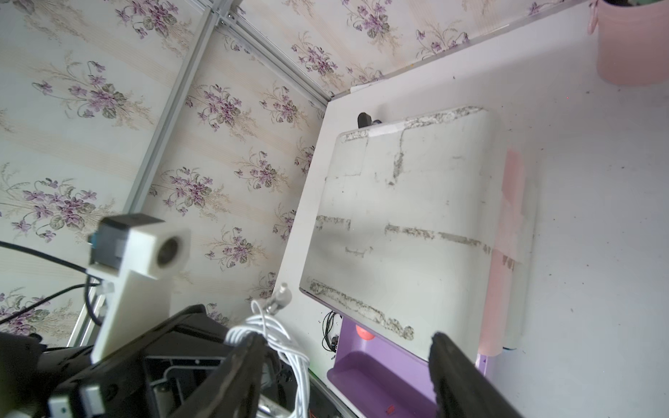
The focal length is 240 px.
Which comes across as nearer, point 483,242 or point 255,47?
point 483,242

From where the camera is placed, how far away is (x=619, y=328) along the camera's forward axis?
25.1 centimetres

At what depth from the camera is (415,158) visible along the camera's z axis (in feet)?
0.72

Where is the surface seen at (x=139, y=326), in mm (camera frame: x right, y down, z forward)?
(-129, 72, 166)

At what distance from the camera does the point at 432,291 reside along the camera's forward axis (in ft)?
0.59

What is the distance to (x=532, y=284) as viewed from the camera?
31.2cm

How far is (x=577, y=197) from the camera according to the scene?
0.998ft

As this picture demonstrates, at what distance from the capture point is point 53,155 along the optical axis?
0.50 metres

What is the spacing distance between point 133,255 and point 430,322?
20.4 centimetres

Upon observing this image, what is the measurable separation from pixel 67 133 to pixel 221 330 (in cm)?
60.1

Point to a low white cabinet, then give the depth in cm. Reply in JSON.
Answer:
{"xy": [405, 217], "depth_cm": 21.2}

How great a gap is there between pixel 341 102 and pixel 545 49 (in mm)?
510

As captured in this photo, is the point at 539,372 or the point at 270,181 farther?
the point at 270,181

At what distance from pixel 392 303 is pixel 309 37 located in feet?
2.27

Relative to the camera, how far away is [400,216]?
0.711ft

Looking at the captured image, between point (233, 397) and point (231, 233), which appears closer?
point (233, 397)

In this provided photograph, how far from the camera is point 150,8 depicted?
22.46 inches

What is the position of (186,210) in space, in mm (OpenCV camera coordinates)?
(-389, 4, 653)
